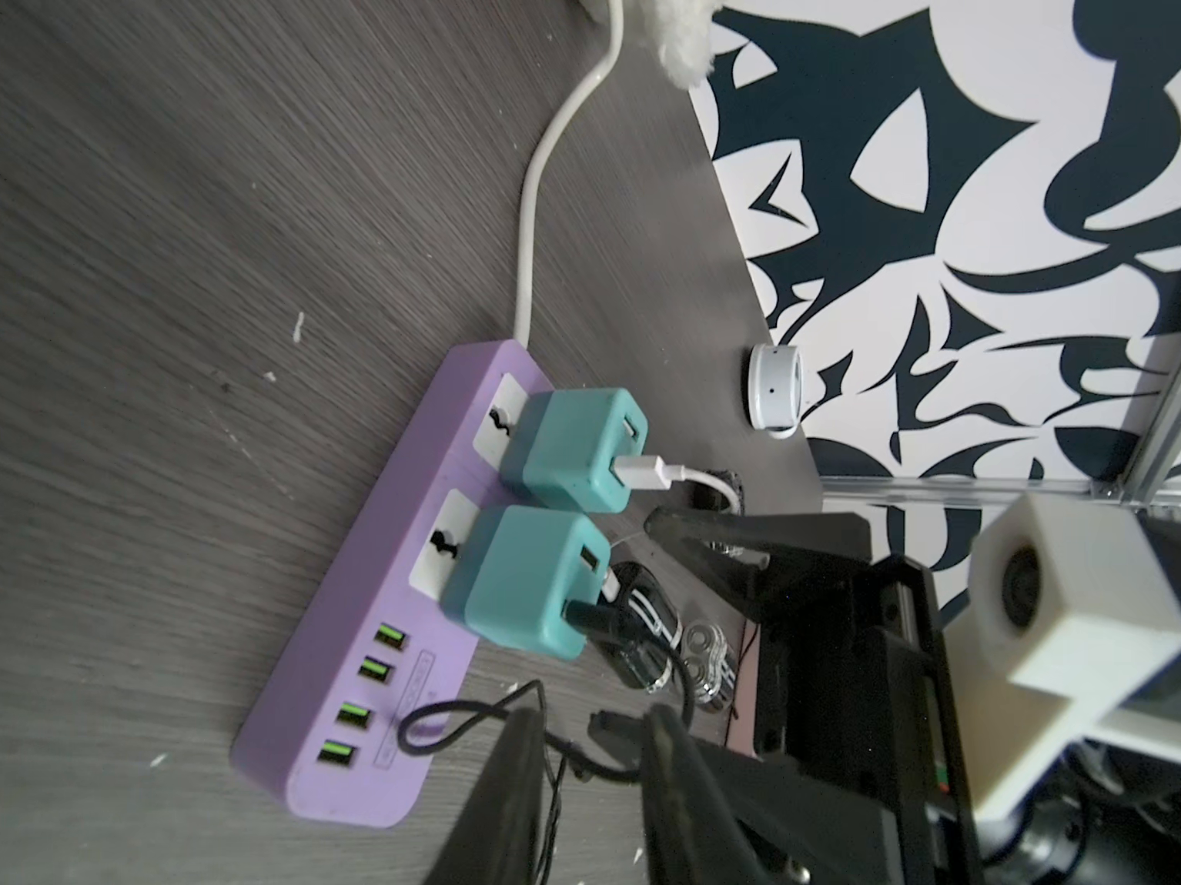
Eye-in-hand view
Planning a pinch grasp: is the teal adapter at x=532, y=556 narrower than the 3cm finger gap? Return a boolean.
false

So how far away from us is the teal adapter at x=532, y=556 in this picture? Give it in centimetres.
16.6cm

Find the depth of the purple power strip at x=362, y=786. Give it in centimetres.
14.9cm

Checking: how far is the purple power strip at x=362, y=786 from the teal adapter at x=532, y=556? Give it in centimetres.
7.7cm

